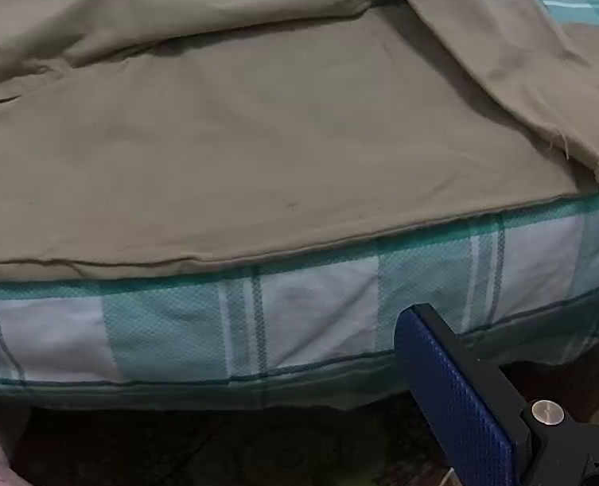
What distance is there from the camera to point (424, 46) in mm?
393

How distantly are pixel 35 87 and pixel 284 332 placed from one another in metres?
0.283

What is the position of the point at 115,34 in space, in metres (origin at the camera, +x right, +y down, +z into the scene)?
(-0.153, -0.177, 0.371)

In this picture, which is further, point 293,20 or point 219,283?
point 293,20

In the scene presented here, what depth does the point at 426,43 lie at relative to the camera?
39.5 centimetres

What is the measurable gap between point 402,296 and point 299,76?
186 mm

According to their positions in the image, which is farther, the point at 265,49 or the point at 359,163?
the point at 265,49

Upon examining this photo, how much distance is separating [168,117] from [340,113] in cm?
12.9

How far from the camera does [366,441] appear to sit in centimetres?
69.6

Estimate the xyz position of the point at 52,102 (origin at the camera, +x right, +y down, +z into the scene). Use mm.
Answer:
(-197, -111, 347)

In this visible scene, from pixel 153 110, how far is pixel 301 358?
21.2 cm

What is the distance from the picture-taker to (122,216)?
0.296 metres

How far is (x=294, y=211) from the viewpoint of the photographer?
0.996 ft

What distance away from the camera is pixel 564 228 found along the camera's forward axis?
320 millimetres

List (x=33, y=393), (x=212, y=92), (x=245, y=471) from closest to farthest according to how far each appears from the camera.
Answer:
1. (x=33, y=393)
2. (x=212, y=92)
3. (x=245, y=471)

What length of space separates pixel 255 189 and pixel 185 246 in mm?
61

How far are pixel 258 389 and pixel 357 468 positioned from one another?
1.433ft

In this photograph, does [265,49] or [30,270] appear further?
[265,49]

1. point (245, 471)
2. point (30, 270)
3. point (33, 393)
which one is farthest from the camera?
point (245, 471)

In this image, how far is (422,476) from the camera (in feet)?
2.239

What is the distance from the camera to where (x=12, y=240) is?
275 mm

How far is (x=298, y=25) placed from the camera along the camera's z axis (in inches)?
15.67

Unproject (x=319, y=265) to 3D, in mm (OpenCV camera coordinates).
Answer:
(12, 14, 300)
